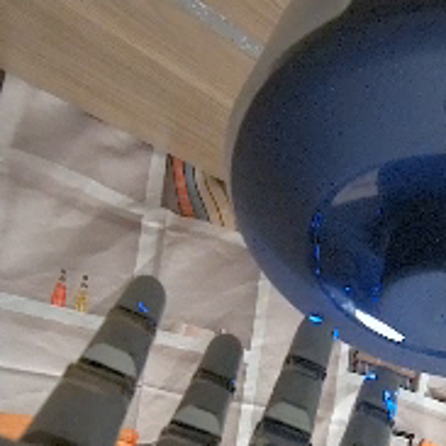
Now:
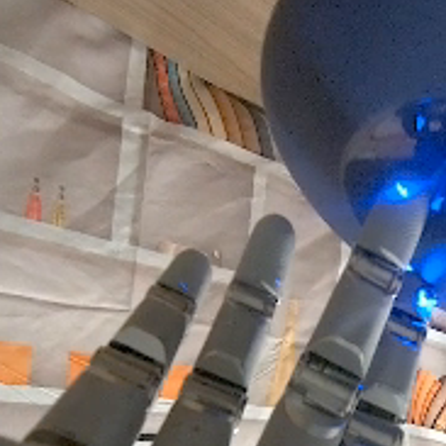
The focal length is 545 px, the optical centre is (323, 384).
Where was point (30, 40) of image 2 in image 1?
[64, 152]
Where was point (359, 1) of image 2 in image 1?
moved
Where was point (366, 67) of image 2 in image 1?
moved
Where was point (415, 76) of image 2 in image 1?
moved
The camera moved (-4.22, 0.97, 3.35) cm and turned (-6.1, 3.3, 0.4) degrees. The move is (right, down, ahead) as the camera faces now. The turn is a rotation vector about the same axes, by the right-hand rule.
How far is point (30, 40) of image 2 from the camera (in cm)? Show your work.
Same point in image 1: (64, 152)
Lens distortion: small, but non-square pixels can throw off triangulation
Depth by eye: about 55.9 cm
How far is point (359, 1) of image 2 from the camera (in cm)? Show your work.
Same point in image 1: it moved, so can't triangulate
Depth by eye: about 11.1 cm
